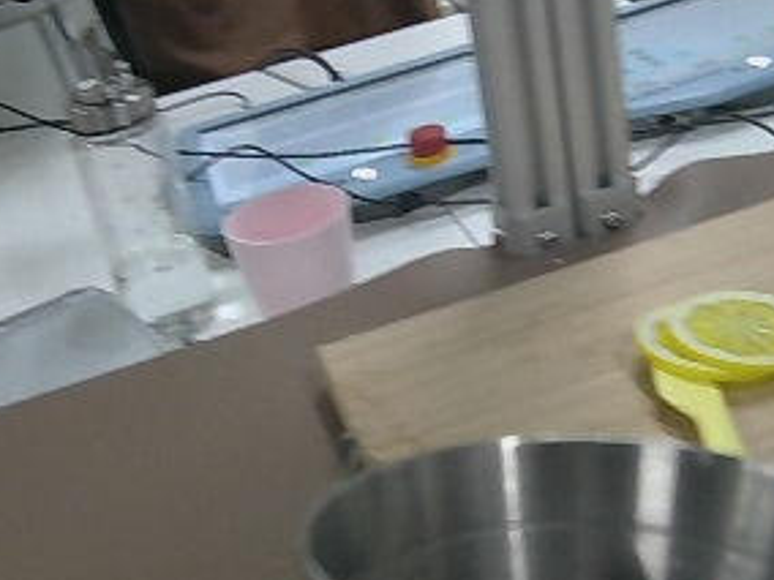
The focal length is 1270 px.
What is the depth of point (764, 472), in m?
0.249
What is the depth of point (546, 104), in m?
0.571
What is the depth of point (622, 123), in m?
0.587
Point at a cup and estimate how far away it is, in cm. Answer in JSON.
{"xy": [290, 238], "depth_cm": 76.9}
